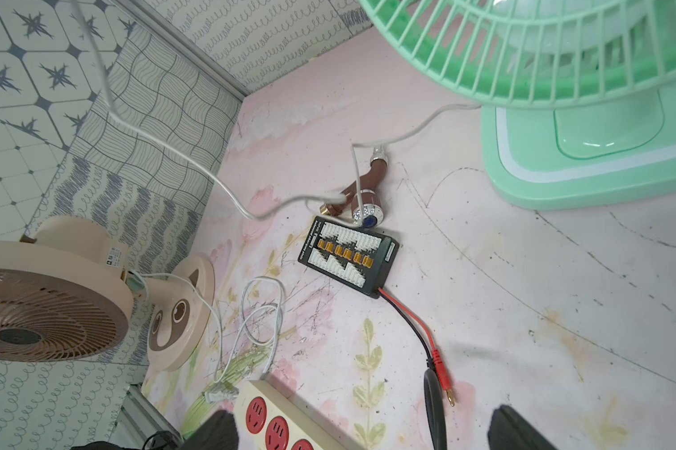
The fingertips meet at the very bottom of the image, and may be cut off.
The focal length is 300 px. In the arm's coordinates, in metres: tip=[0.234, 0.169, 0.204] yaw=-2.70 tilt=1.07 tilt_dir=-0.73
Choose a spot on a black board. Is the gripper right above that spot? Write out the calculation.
Black board: pixel (348, 254)
Going straight down, the gripper lands at: (504, 421)
Gap right in the image ≈ -0.140 m
Gap up in the image ≈ 0.167 m
Image right, in the arm's axes = (cos(yaw), sin(yaw)) = (cos(-2.70), sin(-2.70)) = (-0.904, -0.427)
Image up, in the arm's axes = (-sin(yaw), cos(yaw)) = (0.427, -0.904)
Move = gap right × image right + gap up × image up = -0.140 × (-0.904, -0.427) + 0.167 × (0.427, -0.904) = (0.198, -0.091) m
New position = tip + move = (0.234, 0.169) + (0.198, -0.091) = (0.432, 0.078) m
Length of the move = √(0.198² + (-0.091)²) = 0.218 m
Lined up (within 0.02 m)? 0.218 ≥ 0.02, so no
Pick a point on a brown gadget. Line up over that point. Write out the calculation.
Brown gadget: pixel (371, 185)
Going straight down, the gripper lands at: (504, 421)
Gap right in the image ≈ -0.103 m
Gap up in the image ≈ 0.247 m
Image right, in the arm's axes = (cos(yaw), sin(yaw)) = (cos(-2.70), sin(-2.70)) = (-0.904, -0.427)
Image up, in the arm's axes = (-sin(yaw), cos(yaw)) = (0.427, -0.904)
Move = gap right × image right + gap up × image up = -0.103 × (-0.904, -0.427) + 0.247 × (0.427, -0.904) = (0.199, -0.179) m
New position = tip + move = (0.234, 0.169) + (0.199, -0.179) = (0.433, -0.010) m
Length of the move = √(0.199² + (-0.179)²) = 0.268 m
Already lined up (within 0.02 m)? 0.268 ≥ 0.02, so no
